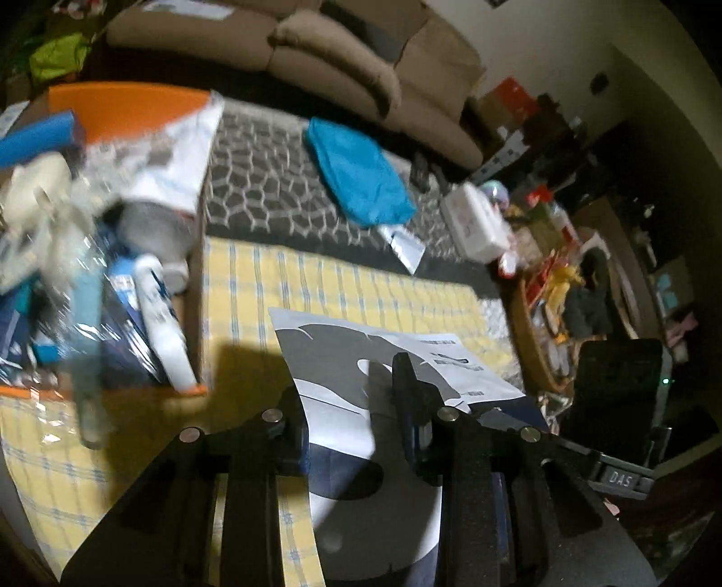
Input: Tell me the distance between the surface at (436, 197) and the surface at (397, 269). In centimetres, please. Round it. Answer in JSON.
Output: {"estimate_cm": 33}
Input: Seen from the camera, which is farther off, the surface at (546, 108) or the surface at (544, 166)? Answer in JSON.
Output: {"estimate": "surface at (544, 166)"}
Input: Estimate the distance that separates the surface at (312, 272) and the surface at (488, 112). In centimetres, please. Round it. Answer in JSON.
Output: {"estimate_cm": 224}
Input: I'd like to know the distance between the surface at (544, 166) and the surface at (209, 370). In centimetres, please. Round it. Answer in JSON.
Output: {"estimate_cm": 299}
